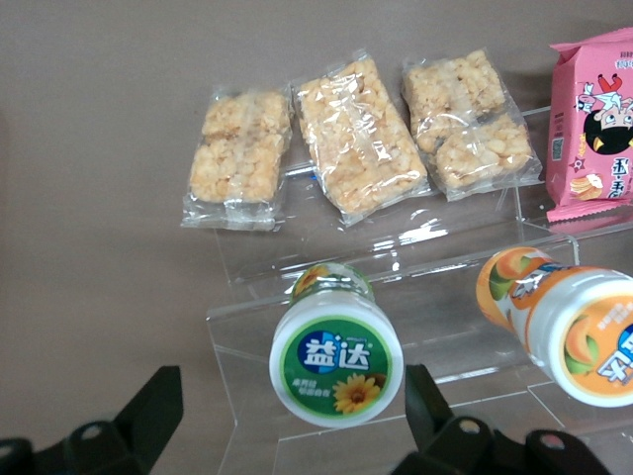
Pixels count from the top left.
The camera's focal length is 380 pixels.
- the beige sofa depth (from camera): not in frame
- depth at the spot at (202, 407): 13 inches
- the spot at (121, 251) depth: 13 inches
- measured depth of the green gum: 6 inches
